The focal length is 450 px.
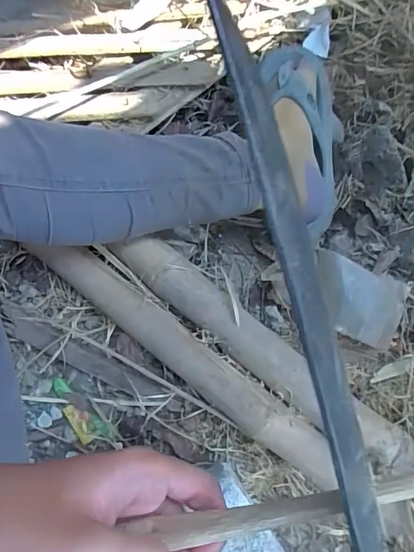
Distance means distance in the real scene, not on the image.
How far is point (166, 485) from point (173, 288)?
11.64 inches

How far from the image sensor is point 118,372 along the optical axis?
1.694 feet

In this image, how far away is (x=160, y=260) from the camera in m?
0.508

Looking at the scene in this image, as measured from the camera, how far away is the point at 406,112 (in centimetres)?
62.3

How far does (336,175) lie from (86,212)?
0.353m

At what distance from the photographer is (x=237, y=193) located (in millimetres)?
506

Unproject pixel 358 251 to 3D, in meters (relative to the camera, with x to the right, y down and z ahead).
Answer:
(0.195, -0.032, 0.590)

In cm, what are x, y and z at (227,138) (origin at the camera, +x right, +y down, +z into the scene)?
(2.1, -15.5, 51.0)

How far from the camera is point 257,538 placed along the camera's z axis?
39.1cm

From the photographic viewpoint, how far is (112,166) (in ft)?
1.445

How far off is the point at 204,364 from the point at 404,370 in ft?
0.735

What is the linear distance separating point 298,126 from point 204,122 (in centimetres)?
13.7

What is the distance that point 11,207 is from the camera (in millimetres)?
411

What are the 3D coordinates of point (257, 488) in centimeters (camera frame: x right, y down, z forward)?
(5.3, 23.0, 49.0)

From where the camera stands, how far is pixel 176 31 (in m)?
0.621

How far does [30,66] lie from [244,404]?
0.496 metres

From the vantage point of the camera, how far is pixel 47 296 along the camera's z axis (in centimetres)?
54.3
